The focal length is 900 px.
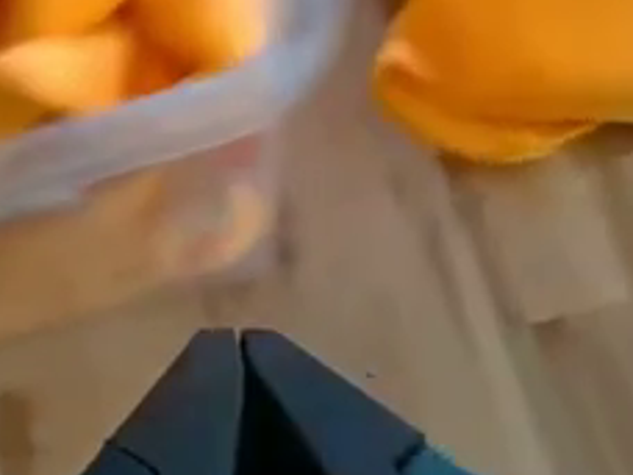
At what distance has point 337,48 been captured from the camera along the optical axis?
360 millimetres

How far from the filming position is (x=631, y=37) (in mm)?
308

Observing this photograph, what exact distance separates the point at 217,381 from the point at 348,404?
0.013 m

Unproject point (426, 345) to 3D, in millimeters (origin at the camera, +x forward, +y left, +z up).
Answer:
(314, -35, -36)

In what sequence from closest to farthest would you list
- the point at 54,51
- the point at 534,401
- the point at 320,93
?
1. the point at 54,51
2. the point at 534,401
3. the point at 320,93

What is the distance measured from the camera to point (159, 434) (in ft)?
0.247

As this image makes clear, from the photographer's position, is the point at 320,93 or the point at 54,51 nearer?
the point at 54,51

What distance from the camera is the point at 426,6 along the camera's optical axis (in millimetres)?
331

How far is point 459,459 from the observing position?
30.0 centimetres

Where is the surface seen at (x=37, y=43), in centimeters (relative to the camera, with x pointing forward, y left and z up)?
(18.7, 6.0, 4.2)

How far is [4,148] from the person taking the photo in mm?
180

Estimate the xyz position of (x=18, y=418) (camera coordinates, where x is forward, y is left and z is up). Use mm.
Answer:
(306, 105, -64)

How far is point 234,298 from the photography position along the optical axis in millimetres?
321

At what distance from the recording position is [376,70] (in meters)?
0.342

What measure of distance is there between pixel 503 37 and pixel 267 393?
244 millimetres

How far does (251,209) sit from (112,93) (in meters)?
0.120

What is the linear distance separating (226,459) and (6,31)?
0.148m

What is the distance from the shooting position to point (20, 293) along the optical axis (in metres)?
0.286

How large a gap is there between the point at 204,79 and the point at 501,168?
17.5 centimetres

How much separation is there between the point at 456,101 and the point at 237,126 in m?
0.157

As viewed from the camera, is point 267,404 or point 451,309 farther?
point 451,309

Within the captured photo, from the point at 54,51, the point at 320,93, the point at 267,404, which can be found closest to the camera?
the point at 267,404
